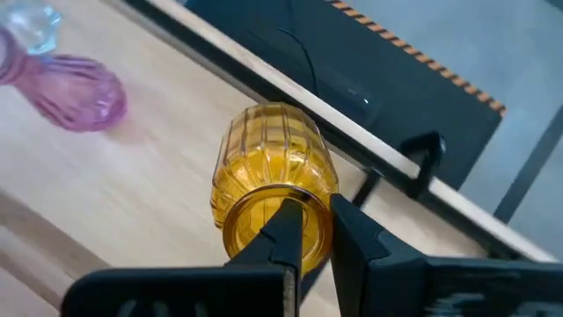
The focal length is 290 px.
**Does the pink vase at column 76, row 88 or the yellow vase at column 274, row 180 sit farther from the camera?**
The pink vase, it's more distant.

